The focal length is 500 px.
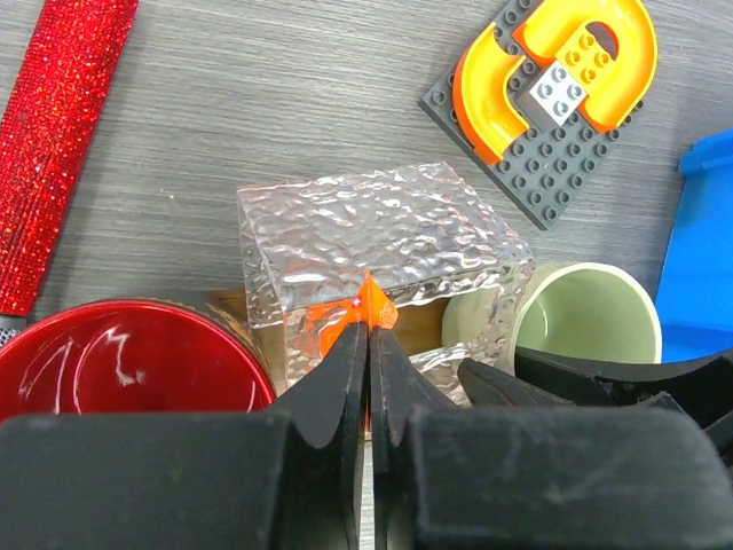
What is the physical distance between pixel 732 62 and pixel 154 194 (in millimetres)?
455

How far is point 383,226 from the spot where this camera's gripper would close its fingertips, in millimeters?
60

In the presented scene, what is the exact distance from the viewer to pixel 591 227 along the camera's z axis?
0.366m

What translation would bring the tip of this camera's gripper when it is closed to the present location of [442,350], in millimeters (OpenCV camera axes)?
(34, 14, 67)

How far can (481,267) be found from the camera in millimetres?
180

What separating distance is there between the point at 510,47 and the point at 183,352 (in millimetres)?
283

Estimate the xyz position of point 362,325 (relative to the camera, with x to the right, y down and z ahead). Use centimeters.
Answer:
(-0.1, 1.4, 14.0)

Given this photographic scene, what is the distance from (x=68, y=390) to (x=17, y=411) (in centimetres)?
5.1

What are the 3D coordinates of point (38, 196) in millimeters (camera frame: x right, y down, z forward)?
(-164, -39, 249)

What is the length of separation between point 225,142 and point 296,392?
24.6 cm

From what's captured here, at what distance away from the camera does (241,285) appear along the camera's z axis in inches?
12.05

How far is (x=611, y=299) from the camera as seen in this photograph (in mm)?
258

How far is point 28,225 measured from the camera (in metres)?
0.247

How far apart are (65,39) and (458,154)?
0.236m

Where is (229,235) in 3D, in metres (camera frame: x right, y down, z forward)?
(-0.084, -0.024, 0.304)

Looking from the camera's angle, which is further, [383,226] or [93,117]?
[93,117]

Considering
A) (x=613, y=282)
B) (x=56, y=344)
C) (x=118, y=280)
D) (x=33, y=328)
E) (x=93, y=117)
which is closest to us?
(x=33, y=328)

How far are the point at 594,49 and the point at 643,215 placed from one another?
130mm

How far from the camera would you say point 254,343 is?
199 mm

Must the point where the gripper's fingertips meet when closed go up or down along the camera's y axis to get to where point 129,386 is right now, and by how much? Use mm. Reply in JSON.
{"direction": "down", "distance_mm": 40}

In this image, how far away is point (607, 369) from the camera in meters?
0.187

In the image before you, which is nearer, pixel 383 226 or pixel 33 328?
pixel 33 328

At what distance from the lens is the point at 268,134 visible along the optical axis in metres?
0.309

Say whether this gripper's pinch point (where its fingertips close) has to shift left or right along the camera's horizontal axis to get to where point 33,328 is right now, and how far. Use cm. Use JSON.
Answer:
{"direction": "left", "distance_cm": 10.3}

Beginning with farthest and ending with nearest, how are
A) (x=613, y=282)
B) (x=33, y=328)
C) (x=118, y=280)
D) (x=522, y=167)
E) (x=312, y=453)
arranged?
(x=522, y=167) → (x=118, y=280) → (x=613, y=282) → (x=33, y=328) → (x=312, y=453)

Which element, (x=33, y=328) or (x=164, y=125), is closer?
(x=33, y=328)

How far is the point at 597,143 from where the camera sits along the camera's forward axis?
14.00 inches
